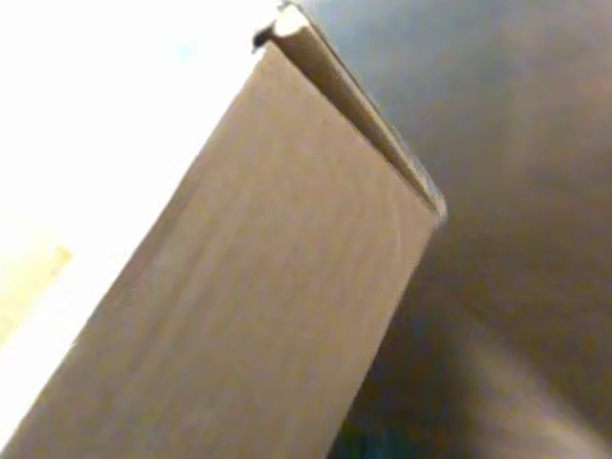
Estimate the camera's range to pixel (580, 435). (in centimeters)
~9.9 cm
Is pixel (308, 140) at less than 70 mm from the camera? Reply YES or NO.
NO
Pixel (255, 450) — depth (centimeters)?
~8.5 cm
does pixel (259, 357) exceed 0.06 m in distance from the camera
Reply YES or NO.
YES
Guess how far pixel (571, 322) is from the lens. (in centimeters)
~10.1 cm
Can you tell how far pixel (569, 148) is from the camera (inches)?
~4.0 in
